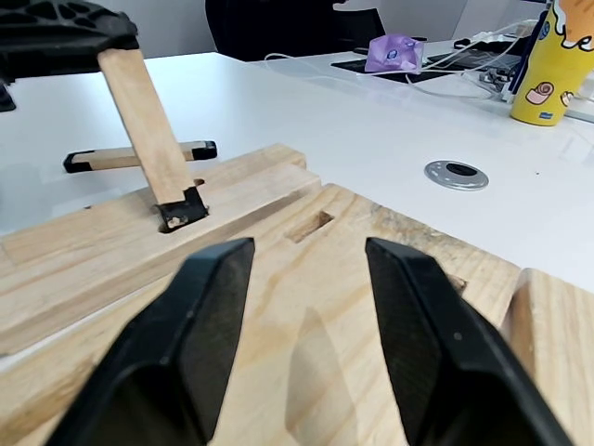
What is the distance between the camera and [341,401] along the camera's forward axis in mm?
99

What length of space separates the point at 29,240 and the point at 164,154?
0.09 meters

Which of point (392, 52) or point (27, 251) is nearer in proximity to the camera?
point (27, 251)

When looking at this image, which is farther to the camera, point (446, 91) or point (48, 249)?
point (446, 91)

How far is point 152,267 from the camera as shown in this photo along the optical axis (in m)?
0.16

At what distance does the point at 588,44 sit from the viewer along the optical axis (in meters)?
0.34

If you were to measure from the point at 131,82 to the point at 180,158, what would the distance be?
0.168 ft

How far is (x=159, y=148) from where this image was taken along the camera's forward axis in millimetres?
175

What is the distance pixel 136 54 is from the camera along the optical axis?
0.17 metres

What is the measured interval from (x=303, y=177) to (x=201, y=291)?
17.6 centimetres

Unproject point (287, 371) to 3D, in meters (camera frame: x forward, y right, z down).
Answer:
(0.107, -0.005, 0.051)

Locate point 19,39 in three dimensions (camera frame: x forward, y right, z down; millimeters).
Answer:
(139, -145, -101)

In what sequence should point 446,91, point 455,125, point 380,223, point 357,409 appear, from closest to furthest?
point 357,409, point 380,223, point 455,125, point 446,91

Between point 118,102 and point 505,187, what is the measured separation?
317 mm

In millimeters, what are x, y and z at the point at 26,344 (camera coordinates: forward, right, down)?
(129, -127, 50)

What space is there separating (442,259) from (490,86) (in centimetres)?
64.2

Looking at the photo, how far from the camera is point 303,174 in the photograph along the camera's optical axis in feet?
0.76

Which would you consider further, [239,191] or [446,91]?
[446,91]

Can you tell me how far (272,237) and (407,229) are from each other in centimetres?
8.4

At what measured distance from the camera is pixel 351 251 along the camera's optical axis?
15.9 cm

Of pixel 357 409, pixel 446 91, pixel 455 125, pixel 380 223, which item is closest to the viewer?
pixel 357 409

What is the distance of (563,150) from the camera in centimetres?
34.6

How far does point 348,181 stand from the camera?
266 mm
